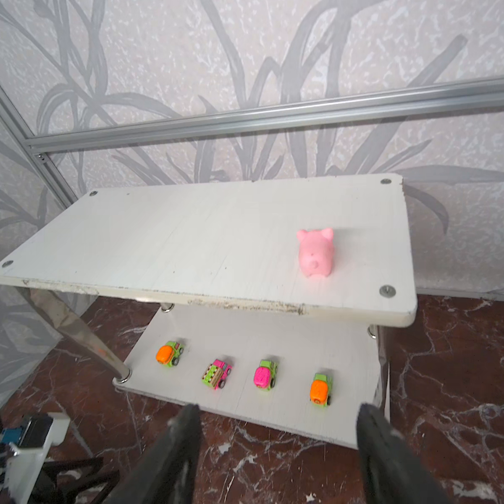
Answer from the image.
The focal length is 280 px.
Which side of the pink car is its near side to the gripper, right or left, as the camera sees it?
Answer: Right
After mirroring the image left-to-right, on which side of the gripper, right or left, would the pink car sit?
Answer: Right
